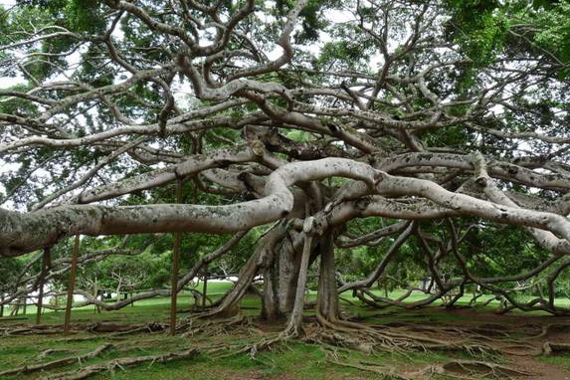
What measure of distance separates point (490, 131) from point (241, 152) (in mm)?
4515

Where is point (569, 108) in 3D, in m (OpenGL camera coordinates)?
(5.71, 1.63, -10.22)

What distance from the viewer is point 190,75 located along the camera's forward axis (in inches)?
225

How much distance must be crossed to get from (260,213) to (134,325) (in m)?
7.06

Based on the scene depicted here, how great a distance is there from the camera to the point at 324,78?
498 inches

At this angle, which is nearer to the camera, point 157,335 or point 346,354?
point 346,354

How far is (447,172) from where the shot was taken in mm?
9519

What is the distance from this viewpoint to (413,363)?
6.97 metres

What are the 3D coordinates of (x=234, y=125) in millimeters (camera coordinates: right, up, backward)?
(-887, 1135, -9358)

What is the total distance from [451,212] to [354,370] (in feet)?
8.14

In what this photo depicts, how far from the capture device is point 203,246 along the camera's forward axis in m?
15.7

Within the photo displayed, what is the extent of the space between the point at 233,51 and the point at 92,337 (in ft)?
17.2

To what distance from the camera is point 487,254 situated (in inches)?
544

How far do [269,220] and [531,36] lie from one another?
932cm

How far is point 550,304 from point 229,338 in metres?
9.08

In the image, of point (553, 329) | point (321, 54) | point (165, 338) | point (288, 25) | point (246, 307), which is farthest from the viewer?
point (246, 307)

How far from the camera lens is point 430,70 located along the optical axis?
408 inches

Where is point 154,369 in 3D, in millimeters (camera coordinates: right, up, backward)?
(-1557, -2156, -6501)

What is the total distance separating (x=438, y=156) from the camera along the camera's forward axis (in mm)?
8326

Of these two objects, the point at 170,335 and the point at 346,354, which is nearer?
the point at 346,354

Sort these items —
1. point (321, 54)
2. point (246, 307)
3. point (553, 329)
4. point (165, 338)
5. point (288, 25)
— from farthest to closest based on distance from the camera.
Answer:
point (246, 307), point (321, 54), point (553, 329), point (165, 338), point (288, 25)

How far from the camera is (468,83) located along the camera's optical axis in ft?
32.5

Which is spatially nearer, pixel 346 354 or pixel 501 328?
pixel 346 354
